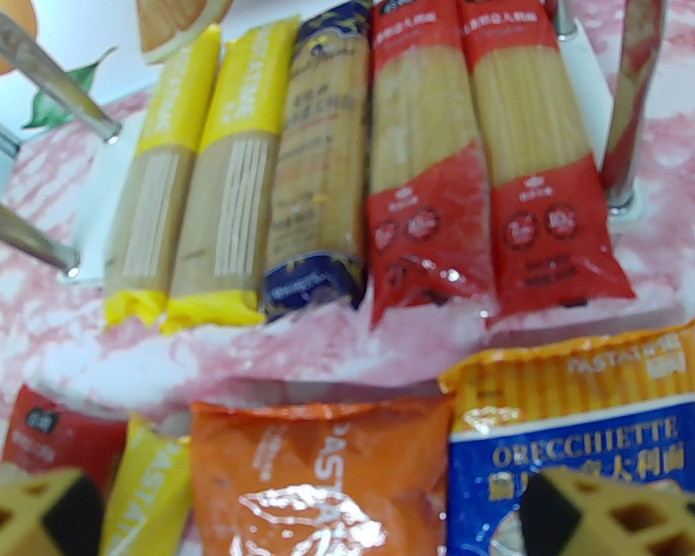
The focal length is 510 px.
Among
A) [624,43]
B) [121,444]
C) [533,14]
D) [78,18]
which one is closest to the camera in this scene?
[624,43]

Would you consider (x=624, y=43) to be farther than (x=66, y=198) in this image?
No

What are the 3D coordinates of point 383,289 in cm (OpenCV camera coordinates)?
(2.0, 0.6, 27.5)

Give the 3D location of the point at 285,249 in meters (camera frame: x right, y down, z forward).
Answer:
(-0.037, -0.017, 0.298)

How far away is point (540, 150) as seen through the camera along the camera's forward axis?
265 mm

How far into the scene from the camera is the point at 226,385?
39.6 cm

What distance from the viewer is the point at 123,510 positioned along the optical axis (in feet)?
1.091

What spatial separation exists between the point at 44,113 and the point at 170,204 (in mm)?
558

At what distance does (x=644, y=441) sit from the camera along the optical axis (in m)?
0.233

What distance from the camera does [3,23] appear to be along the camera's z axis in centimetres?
32.6

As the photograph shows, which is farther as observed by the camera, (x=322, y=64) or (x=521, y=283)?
(x=322, y=64)

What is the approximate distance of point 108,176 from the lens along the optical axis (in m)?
0.460

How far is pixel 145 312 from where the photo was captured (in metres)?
0.337

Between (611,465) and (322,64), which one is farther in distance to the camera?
(322,64)

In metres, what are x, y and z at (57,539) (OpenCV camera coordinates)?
(-0.052, 0.049, 0.070)

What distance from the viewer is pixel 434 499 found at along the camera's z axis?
27.9cm

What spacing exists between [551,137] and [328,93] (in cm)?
15.9

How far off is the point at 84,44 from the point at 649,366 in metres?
0.738

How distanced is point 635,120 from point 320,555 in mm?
298

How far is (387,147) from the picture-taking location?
0.302 meters

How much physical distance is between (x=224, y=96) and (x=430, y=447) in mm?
316

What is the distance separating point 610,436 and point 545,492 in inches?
7.77

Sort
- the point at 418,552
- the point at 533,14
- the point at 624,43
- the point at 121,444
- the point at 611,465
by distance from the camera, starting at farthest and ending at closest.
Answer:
the point at 121,444
the point at 533,14
the point at 418,552
the point at 611,465
the point at 624,43
